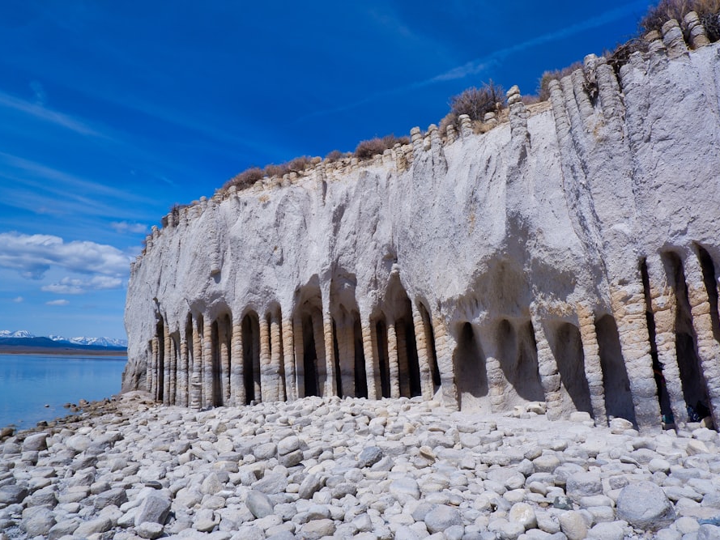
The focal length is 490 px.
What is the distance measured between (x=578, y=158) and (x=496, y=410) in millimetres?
6686

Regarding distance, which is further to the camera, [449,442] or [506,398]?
[506,398]

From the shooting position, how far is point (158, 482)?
8541 mm

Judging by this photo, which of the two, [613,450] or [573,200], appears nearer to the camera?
[613,450]

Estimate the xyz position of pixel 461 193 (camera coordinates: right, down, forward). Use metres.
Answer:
(2.89, -2.20, 13.90)

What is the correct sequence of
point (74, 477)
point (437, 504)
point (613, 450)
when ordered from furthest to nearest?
point (74, 477)
point (613, 450)
point (437, 504)

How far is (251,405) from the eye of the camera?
1852 centimetres

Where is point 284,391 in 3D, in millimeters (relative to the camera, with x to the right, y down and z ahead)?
(-2901, 4681, 18913)

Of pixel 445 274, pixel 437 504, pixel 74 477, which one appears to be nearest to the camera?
pixel 437 504

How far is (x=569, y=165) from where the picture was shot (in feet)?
36.1

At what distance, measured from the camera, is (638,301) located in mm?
9412

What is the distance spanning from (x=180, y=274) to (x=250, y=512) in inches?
719

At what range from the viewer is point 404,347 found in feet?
58.4

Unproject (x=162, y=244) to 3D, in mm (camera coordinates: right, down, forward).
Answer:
(-10963, -1437, 27392)

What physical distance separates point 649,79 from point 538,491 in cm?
839

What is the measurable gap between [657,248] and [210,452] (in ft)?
32.1

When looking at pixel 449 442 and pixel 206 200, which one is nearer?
pixel 449 442

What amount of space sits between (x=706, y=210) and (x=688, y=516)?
582 cm

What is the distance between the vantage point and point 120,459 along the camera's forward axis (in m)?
10.2

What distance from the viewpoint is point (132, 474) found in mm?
9490

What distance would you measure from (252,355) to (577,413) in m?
14.7

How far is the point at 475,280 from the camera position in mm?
13207

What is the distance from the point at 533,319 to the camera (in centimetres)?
1197
